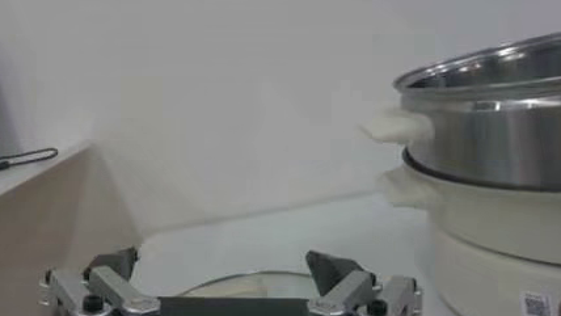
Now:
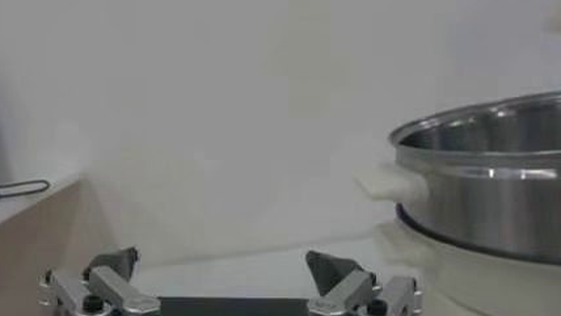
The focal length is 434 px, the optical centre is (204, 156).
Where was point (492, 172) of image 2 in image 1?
[498, 105]
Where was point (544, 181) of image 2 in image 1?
[550, 109]
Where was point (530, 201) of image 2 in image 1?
[536, 131]
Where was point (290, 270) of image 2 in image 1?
[299, 227]
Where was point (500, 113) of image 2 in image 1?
[508, 56]
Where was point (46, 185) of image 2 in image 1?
[55, 152]
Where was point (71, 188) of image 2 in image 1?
[79, 155]
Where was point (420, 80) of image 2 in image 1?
[426, 31]
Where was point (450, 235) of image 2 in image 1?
[456, 173]
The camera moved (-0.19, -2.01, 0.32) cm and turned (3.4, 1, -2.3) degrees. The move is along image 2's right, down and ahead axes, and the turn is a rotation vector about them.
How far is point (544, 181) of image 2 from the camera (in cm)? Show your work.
Same point in image 1: (550, 109)
Lens distortion: small
With the camera's turn undone = (550, 109) rotated by (-3.4, -1, 2.3) degrees = (538, 149)
Parallax in y = 149 - 181 = -32 px
Pixels from centre = 149 - 156 = -7 px
Depth = (focal length × move down - pixels from centre × move ahead) / parallax = (434 × (-2.01) - (-7) × 0.32) / (-32) = (-872.34 - (-2.24)) / (-32) = -870.1 / (-32) = 27.2 cm
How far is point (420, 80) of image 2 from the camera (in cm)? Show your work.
Same point in image 1: (426, 31)
Lens distortion: small
With the camera's turn undone = (426, 31) rotated by (-3.4, -1, 2.3) degrees = (418, 68)
Parallax in y = 68 - 80 = -12 px
Pixels from centre = 68 - 156 = -88 px
Depth = (focal length × move down - pixels from centre × move ahead) / parallax = (434 × (-2.01) - (-88) × 0.32) / (-12) = (-872.34 - (-28.16)) / (-12) = -844.18 / (-12) = 70.3 cm
